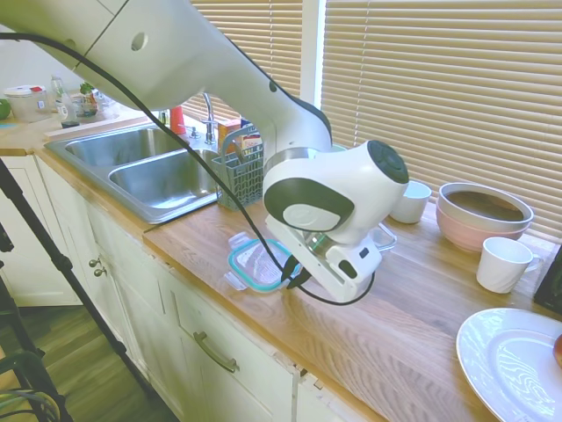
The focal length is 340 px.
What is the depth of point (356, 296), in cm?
51.6
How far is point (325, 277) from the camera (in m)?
0.55
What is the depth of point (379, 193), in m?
0.40
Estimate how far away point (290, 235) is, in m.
0.57
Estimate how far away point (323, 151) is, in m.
0.41
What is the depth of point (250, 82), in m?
0.40
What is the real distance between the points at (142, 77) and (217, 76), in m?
0.10
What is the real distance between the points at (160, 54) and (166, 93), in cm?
3.4
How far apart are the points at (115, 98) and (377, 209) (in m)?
0.30
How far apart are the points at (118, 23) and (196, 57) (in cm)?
6.2
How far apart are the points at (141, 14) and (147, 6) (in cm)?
0.8
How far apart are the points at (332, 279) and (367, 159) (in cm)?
22.5
